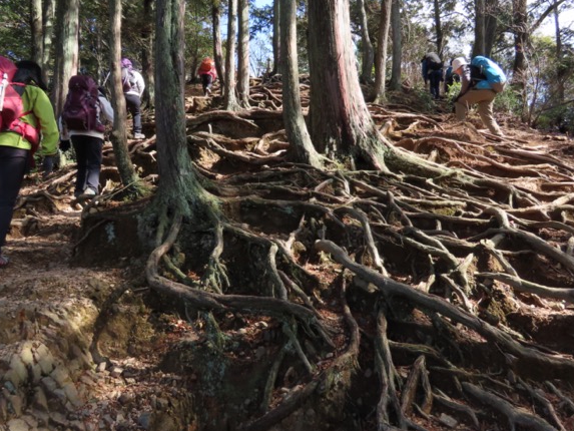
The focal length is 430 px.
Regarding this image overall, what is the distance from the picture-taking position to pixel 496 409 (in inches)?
111

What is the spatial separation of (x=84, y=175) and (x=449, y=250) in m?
4.71

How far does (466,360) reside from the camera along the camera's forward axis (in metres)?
3.20

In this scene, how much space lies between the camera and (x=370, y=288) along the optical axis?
369 cm

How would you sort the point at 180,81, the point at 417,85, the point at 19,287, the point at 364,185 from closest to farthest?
the point at 19,287 → the point at 180,81 → the point at 364,185 → the point at 417,85

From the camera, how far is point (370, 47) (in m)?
14.1

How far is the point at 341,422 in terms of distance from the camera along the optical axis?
2.92 metres

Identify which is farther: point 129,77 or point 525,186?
point 129,77

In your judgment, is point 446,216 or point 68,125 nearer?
point 446,216

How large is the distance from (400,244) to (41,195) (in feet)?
16.4

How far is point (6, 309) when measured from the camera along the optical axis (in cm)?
319

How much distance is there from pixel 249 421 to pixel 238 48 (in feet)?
29.5

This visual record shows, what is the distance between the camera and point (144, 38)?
12.7 metres

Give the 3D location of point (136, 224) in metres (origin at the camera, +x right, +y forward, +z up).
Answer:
(-1.50, 4.35, -0.08)

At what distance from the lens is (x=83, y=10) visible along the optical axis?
12.6 metres

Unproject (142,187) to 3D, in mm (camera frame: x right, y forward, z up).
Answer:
(-1726, 5205, 334)

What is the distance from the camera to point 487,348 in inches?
125

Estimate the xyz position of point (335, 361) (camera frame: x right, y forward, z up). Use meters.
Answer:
(0.33, 3.03, -1.00)

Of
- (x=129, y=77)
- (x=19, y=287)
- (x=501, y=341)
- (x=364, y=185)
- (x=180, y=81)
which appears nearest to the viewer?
(x=501, y=341)

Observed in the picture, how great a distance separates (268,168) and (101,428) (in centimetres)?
363

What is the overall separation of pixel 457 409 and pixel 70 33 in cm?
901

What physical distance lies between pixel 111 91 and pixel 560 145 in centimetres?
774

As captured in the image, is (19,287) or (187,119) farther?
(187,119)
